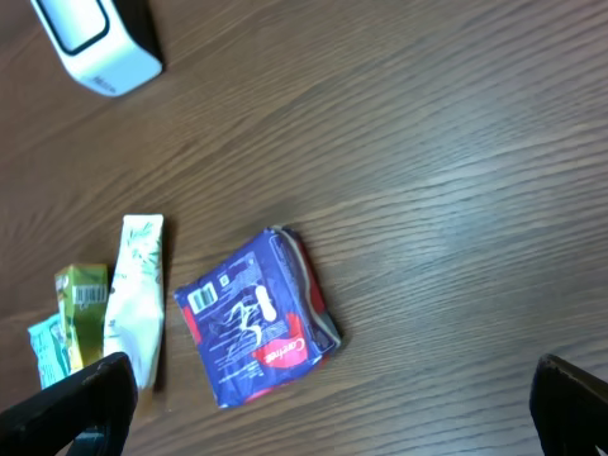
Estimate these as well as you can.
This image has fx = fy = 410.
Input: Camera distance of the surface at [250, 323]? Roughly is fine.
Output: about 14 inches
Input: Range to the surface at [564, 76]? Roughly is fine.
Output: about 12 inches
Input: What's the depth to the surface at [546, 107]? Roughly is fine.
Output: about 13 inches
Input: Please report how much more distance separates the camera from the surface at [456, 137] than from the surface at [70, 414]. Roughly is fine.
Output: about 11 inches
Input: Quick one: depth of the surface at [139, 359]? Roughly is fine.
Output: about 18 inches
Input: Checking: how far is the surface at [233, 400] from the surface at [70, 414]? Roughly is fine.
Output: about 13 inches
